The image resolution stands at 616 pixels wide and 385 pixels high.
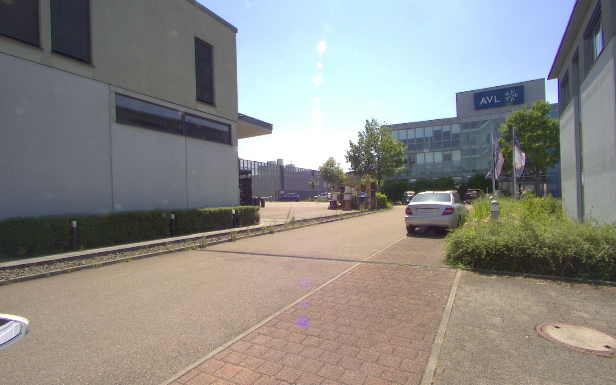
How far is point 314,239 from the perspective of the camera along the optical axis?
1073 centimetres

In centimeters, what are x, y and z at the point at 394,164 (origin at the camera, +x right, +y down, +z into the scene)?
(1151, -433, 4212)

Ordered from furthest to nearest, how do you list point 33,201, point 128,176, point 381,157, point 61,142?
1. point 381,157
2. point 128,176
3. point 61,142
4. point 33,201

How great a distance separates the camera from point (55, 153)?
8785mm

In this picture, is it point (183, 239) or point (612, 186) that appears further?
point (612, 186)

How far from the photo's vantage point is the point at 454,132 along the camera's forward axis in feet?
146

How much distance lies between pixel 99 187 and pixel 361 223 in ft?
37.8

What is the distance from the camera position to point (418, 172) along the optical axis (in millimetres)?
46375

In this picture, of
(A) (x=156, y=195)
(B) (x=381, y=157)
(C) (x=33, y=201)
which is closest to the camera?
(C) (x=33, y=201)

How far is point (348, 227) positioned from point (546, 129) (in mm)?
29872

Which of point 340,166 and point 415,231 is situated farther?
point 340,166

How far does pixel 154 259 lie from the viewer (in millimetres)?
7879

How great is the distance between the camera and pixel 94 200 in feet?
31.6

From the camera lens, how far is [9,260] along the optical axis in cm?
677

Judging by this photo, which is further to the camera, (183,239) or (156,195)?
(156,195)

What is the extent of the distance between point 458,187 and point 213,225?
117 feet

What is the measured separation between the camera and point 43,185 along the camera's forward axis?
8522 mm

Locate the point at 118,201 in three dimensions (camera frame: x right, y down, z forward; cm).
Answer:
(-616, 9, 1024)

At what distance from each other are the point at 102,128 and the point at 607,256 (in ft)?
41.2

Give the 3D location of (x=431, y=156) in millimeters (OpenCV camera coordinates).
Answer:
(17807, -5908, 45774)

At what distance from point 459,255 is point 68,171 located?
34.2 feet

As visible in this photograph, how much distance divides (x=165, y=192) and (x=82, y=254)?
4.57m

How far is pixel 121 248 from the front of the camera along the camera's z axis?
26.8 feet
